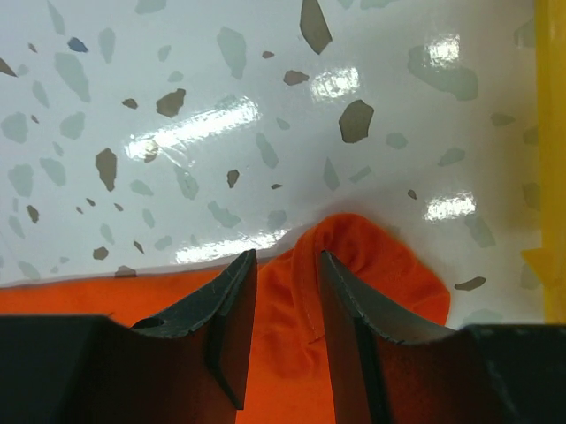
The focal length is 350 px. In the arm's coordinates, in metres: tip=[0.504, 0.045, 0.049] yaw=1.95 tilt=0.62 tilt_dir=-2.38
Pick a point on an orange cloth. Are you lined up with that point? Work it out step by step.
Orange cloth: pixel (289, 390)
Spot straight below the gripper: (297, 243)
Error right in the picture ≈ -0.007 m
Error up in the picture ≈ -0.103 m
Picture right, in the arm's axes = (cos(yaw), sin(yaw)) = (cos(1.95), sin(1.95)) = (-0.370, 0.929)
Picture up, in the arm's axes = (-sin(yaw), cos(yaw)) = (-0.929, -0.370)
Move = error right × picture right + error up × picture up = -0.007 × (-0.370, 0.929) + (-0.103) × (-0.929, -0.370) = (0.098, 0.032) m
Target = tip + move = (0.504, 0.045) + (0.098, 0.032) = (0.602, 0.077) m
Length of the move = √(0.098² + 0.032²) = 0.103 m
Lined up (within 0.02 m)? 0.103 ≥ 0.02, so no
